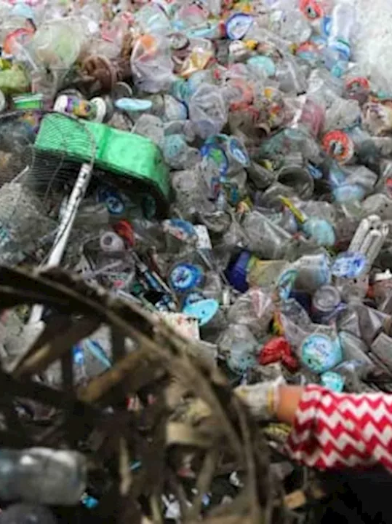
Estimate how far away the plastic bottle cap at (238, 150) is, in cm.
385.7
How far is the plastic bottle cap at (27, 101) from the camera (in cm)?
366.8
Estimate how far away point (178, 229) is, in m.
3.508
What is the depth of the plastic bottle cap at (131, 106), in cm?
385.7
